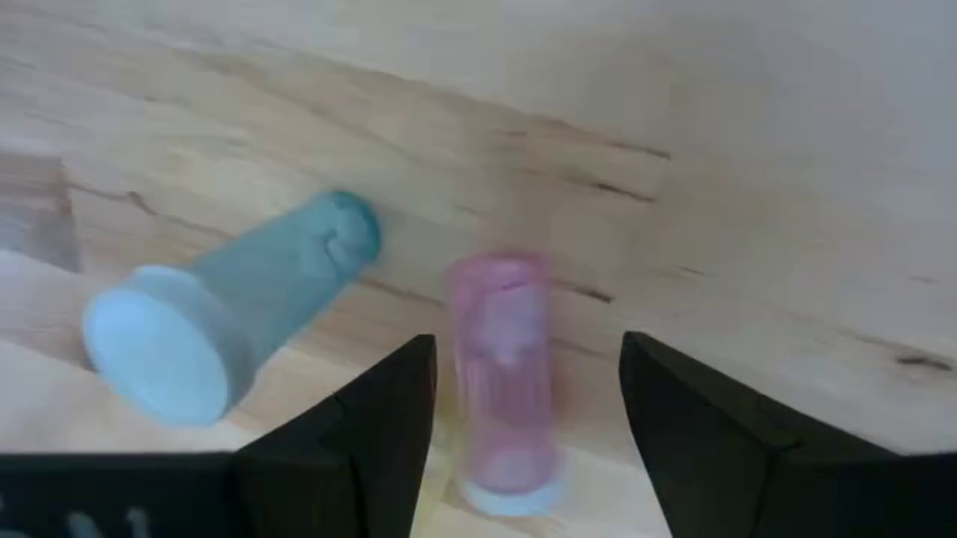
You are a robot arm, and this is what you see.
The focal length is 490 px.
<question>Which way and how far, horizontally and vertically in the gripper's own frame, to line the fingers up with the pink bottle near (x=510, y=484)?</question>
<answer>Left by 0.4 cm, down by 4.3 cm.</answer>
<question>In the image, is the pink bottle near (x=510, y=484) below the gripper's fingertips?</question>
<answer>Yes.</answer>
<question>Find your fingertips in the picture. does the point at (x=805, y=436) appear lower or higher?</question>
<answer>Lower.</answer>
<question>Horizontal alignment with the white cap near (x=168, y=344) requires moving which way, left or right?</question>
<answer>Left.</answer>
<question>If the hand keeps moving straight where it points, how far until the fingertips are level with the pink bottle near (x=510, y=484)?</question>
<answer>~0.6 cm.</answer>
